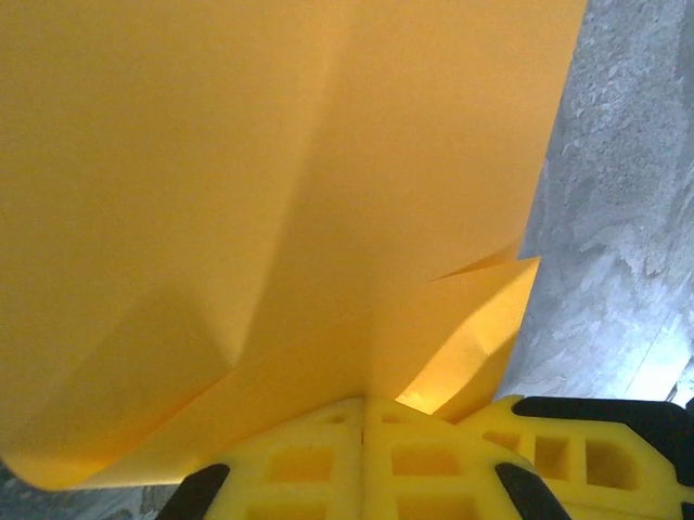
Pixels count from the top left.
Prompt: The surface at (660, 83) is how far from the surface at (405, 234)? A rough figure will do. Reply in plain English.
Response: As the crow flies, the surface at (405, 234) to the surface at (660, 83) is 10 cm.

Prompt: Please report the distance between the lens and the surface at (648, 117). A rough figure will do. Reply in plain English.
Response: From where the picture was taken, the surface at (648, 117) is about 12 cm away.

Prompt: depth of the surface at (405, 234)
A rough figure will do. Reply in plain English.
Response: Measured from the camera, the surface at (405, 234) is 7 cm away.

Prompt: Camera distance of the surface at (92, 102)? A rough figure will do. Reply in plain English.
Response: The scene depth at the surface at (92, 102) is 4 cm.

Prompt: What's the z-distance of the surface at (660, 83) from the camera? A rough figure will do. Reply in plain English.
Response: Seen from the camera, the surface at (660, 83) lies at a depth of 12 cm.

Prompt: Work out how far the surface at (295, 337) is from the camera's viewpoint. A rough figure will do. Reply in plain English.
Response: The surface at (295, 337) has a depth from the camera of 7 cm.

